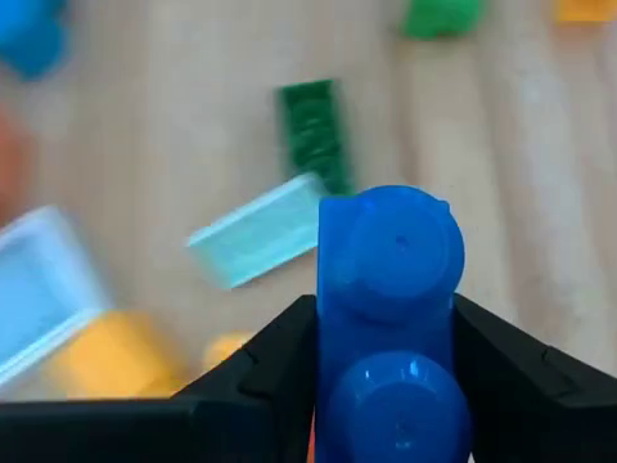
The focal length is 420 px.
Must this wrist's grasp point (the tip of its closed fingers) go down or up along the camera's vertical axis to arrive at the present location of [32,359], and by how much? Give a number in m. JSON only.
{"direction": "down", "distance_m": 0.037}

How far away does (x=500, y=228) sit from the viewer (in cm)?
20.6

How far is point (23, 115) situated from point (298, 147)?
0.535 feet

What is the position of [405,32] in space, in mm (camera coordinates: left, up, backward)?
(-56, 113, -234)

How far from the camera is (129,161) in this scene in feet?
0.764

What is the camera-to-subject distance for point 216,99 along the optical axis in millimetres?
237

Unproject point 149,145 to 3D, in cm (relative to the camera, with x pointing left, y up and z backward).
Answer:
(8.6, 4.7, -23.4)

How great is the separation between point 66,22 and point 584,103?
303 millimetres

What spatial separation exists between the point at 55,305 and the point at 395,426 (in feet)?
0.607

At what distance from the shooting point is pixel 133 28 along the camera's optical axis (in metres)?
0.253

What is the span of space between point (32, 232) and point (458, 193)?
211 millimetres

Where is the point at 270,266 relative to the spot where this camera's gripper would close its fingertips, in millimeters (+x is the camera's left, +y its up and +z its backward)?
(35, 3, -91)

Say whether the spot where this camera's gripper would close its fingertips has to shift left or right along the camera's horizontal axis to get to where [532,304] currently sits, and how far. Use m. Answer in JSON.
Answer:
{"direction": "right", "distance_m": 0.092}

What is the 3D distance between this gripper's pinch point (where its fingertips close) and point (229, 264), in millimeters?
105

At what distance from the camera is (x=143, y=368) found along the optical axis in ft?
0.587

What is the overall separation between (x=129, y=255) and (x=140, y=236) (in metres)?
0.011

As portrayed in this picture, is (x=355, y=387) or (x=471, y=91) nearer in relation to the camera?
(x=355, y=387)

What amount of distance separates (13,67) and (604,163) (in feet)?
1.063

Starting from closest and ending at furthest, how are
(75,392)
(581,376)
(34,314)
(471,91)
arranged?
(581,376), (75,392), (34,314), (471,91)

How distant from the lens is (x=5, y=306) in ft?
0.660

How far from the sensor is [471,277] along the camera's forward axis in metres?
0.202

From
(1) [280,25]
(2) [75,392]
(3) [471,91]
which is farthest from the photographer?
(1) [280,25]

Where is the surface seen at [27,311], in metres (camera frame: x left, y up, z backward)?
(0.129, -0.037, -0.200)

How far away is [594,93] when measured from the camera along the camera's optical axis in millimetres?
218

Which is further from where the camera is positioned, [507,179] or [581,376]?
[507,179]

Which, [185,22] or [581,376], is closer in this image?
[581,376]

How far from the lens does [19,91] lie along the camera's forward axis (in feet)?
0.818
